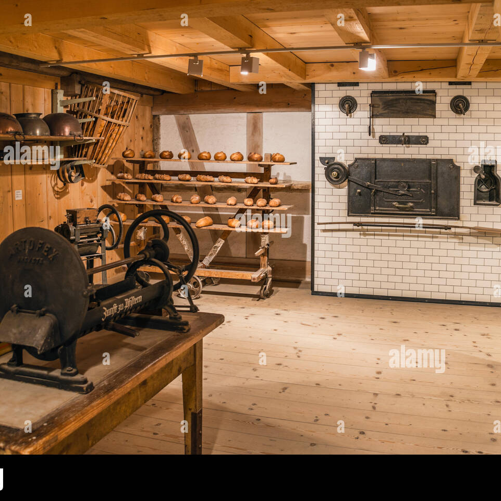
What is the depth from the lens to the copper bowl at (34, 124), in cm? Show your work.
Edges: (14, 114), (49, 135)
True size across the view ~ 36.7 cm
Apparent size = sqrt((49 - 14)**2 + (135 - 114)**2) = 41 px
Focal length ~ 550 px
Distance = focal length * true size / apparent size = 550 * 36.7 / 41 = 492.3 cm
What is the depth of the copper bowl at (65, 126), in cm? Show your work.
Edges: (42, 118), (82, 135)
True size across the view ~ 41.4 cm
Apparent size = sqrt((82 - 42)**2 + (135 - 118)**2) = 43 px
Distance = focal length * true size / apparent size = 550 * 41.4 / 43 = 529.5 cm
